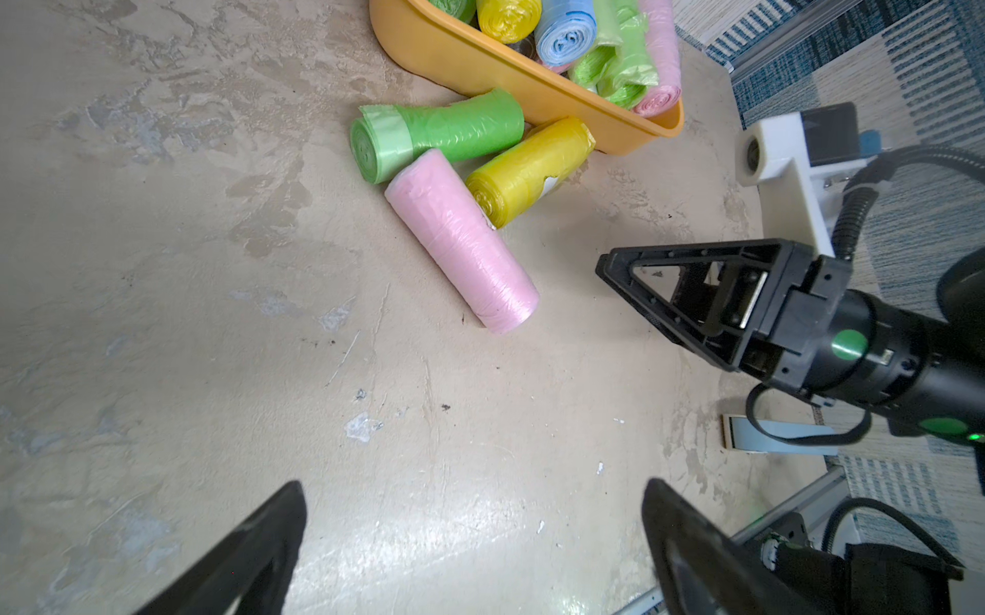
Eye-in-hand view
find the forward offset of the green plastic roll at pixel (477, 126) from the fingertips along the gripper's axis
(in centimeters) 24.0
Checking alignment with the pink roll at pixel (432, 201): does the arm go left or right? left
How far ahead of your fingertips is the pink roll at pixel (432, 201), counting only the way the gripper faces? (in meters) 0.179
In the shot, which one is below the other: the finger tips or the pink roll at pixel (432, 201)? the finger tips
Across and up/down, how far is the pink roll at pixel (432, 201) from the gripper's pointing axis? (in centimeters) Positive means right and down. -3.0, -3.6
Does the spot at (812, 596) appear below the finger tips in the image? yes
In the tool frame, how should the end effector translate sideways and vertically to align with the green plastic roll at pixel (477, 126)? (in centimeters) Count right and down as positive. 0.1, -7.9
